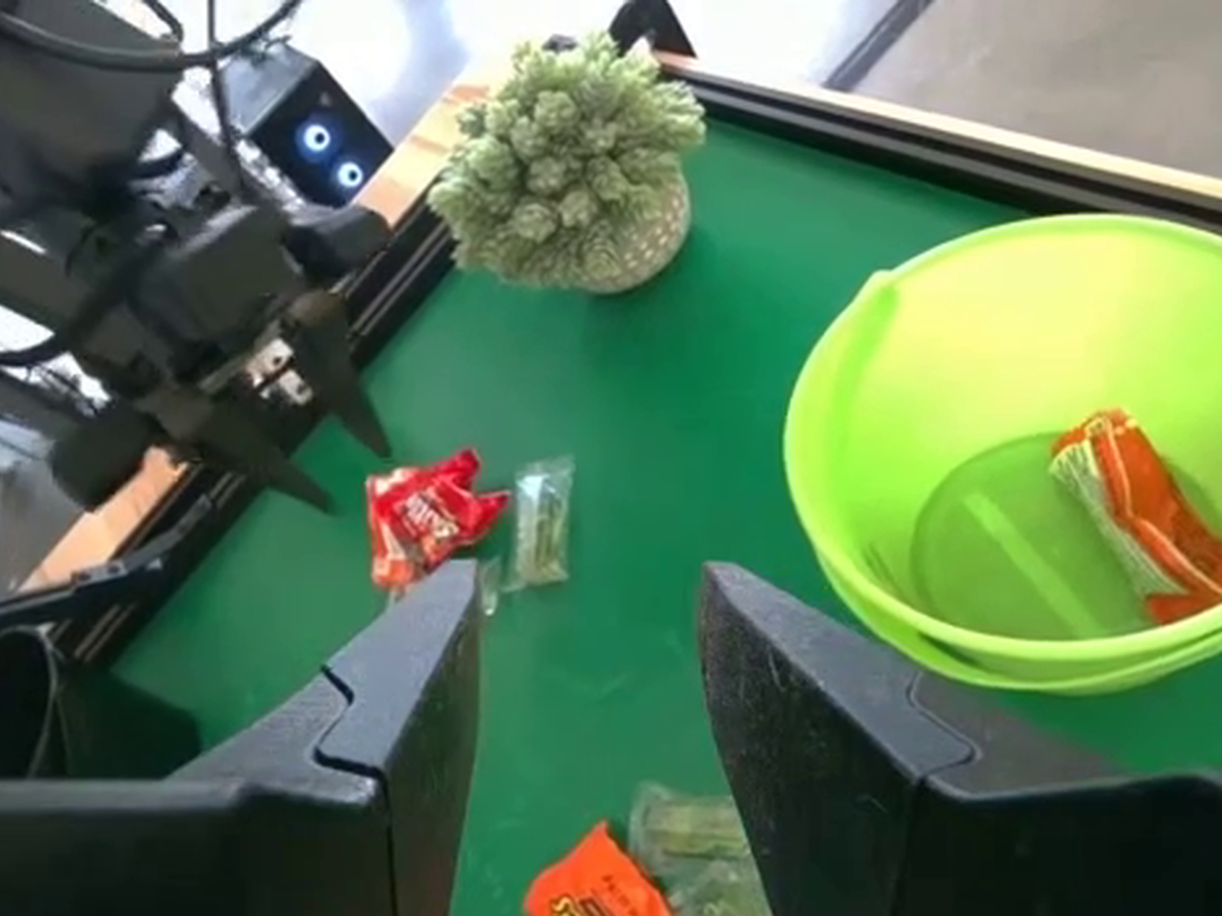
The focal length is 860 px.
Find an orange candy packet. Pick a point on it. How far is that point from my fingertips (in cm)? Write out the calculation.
Where the fingertips would meet: pixel (609, 609), depth ≈ 10.9 cm
Orange candy packet: pixel (1105, 461), depth ≈ 31.7 cm
Forward = object depth - fingertip depth = 31.7 - 10.9 = 20.8 cm
Right of the fingertips ≈ 20.7 cm
Down from the fingertips ≈ -1.9 cm
Straight-line distance = √(forward² + right² + down²) = √(20.8² + 20.7² + (-1.9)²) = 29.4 cm
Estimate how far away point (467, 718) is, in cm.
9.2
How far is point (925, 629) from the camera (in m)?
0.242
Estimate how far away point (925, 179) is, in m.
0.446
